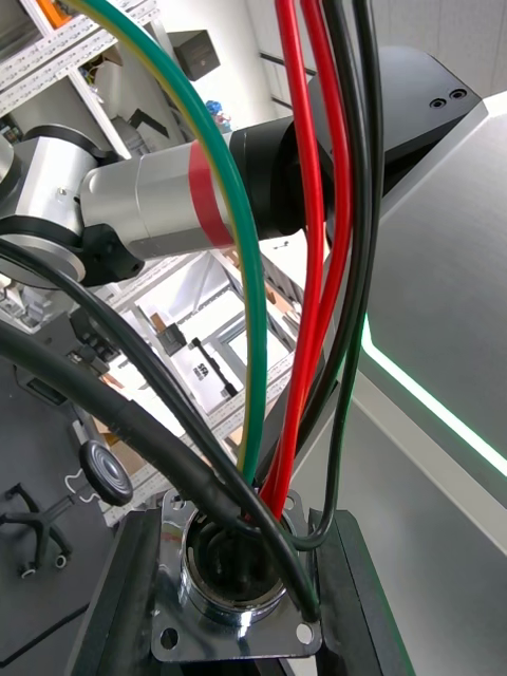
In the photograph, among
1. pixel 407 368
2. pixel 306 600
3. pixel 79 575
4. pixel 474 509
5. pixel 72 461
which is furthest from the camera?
pixel 72 461

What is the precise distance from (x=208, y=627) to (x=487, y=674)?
0.317 feet

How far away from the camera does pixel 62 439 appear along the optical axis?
8.864 feet

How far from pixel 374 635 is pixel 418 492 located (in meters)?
0.070

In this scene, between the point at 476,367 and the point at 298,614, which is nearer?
the point at 298,614

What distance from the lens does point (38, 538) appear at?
201.3 centimetres

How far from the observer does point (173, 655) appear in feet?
0.253

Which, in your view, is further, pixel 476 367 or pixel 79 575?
pixel 79 575

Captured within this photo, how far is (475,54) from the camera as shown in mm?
2175

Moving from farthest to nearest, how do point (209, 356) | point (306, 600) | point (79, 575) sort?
1. point (209, 356)
2. point (79, 575)
3. point (306, 600)

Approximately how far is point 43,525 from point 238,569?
7.771ft

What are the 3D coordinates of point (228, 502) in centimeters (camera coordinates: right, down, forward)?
(-0.4, 3.5, 8.6)

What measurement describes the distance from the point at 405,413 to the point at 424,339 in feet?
0.087

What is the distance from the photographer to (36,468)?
2212 millimetres

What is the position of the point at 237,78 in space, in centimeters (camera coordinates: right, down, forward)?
(-9.6, -193.5, 307.9)

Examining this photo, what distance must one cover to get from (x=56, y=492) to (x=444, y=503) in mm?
2575

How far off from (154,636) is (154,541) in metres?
0.020

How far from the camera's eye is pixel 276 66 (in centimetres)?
319.1

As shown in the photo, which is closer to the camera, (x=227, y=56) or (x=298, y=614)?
(x=298, y=614)

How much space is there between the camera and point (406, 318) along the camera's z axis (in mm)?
150

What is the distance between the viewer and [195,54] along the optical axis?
2.412 metres

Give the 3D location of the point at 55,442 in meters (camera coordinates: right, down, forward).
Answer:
(-1.216, 0.661, 2.575)

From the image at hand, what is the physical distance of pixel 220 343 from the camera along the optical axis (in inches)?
149.62
